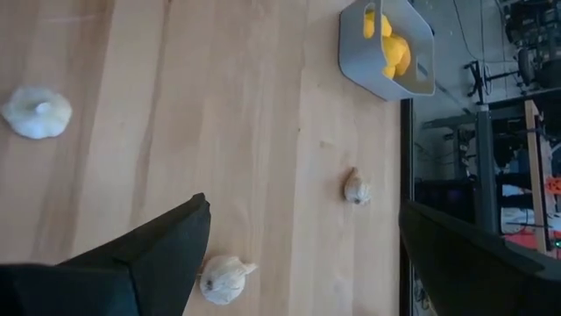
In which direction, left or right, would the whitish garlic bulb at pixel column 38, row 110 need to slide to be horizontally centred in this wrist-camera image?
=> right
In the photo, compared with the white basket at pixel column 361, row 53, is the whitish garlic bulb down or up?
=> down
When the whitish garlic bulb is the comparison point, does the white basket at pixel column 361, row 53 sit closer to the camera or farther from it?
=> farther
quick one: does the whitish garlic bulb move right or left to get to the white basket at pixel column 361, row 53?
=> right
